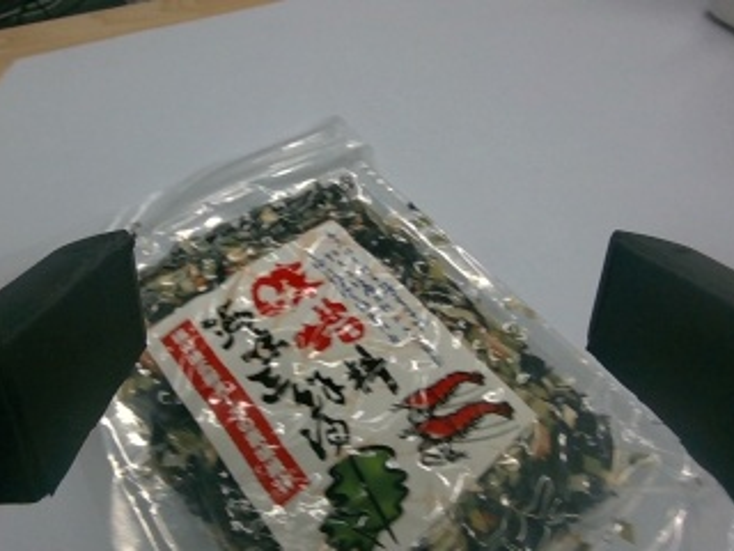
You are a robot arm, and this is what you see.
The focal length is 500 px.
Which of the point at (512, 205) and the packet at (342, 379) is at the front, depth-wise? The packet at (342, 379)
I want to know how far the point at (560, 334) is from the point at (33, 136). About 28.9 cm
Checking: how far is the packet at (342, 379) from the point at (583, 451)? About 9.2 cm
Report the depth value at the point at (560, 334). About 22.8 cm
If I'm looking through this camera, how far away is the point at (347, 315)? About 20.2 cm
